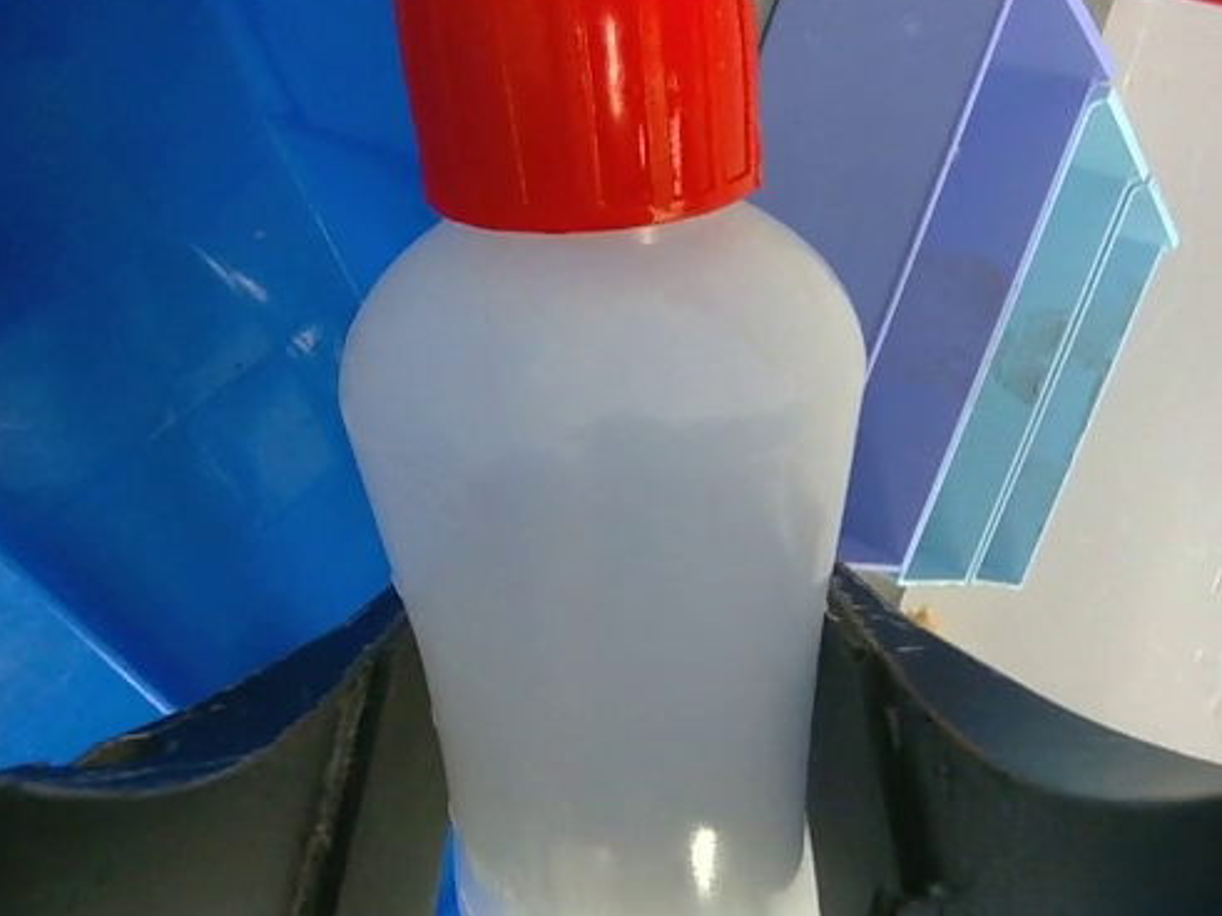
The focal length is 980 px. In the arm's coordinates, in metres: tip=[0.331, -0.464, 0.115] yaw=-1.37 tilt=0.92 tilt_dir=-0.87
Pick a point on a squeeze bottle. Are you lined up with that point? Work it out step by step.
Squeeze bottle: at (606, 369)
Going straight down, the gripper lands at: (290, 398)
Gap right in the image: about -0.034 m, ignoring height (the point only appears right of the landing spot because of the viewpoint)
Gap up in the image: about 0.053 m
Image right, in the arm's axes = (cos(yaw), sin(yaw)) = (cos(-1.37), sin(-1.37)) = (0.199, -0.980)
Image up, in the arm's axes = (-sin(yaw), cos(yaw)) = (0.980, 0.199)
Move = gap right * image right + gap up * image up = -0.034 * (0.199, -0.980) + 0.053 * (0.980, 0.199) = (0.045, 0.044) m
Target = tip + move = (0.331, -0.464) + (0.045, 0.044) = (0.376, -0.420) m
Distance to move = sqrt(0.045^2 + 0.044^2) = 0.063 m
Lined up (within 0.02 m)? 0.063 >= 0.02, so no
